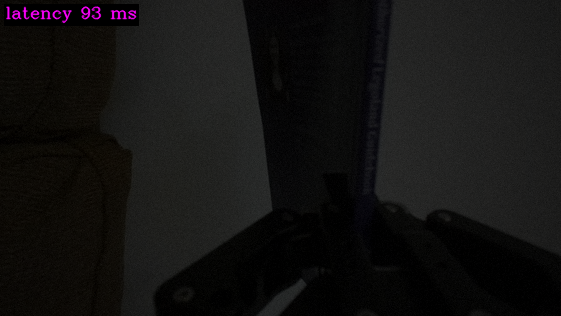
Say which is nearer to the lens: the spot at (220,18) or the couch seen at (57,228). The couch seen at (57,228).
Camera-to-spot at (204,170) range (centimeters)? 40.3 centimetres.
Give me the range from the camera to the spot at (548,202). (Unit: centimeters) 42.7 centimetres.
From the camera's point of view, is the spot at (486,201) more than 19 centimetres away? Yes.
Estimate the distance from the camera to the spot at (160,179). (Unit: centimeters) 40.2 centimetres.
